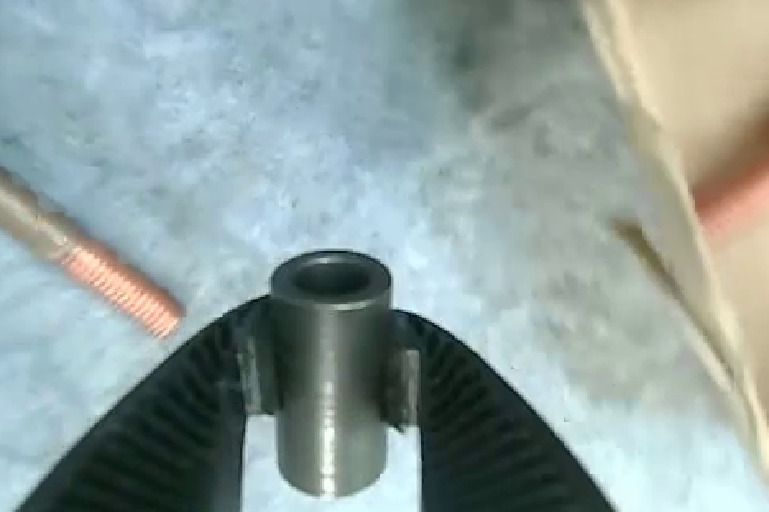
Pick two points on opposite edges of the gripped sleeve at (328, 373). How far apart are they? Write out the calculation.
True size: about 3.8 cm
Edges: (287, 262), (370, 483)
Apparent size = sqrt((370 - 287)^2 + (483 - 262)^2) = 236 px
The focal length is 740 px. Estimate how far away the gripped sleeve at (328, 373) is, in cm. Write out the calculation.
Distance = focal length * true size / apparent size = 740 * 3.8 / 236 = 11.9 cm
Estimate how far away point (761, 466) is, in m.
0.170
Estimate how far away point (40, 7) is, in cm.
13.1
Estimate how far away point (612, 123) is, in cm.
13.5
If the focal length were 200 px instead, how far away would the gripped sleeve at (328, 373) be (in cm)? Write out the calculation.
Distance = focal length * true size / apparent size = 200 * 3.8 / 236 = 3.2 cm
